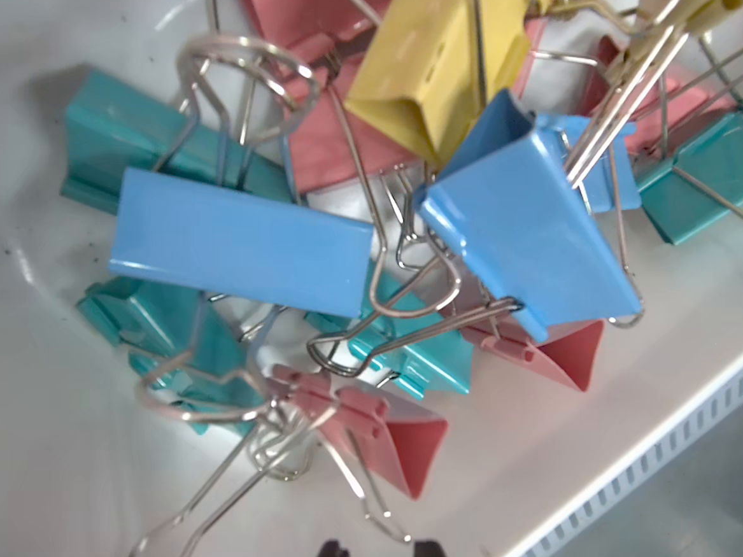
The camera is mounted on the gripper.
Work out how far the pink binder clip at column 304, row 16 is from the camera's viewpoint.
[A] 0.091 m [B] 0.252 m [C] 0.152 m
[A] 0.091 m

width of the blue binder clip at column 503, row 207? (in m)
0.024 m.

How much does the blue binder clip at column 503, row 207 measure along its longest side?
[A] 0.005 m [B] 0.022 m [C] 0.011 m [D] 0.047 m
[D] 0.047 m

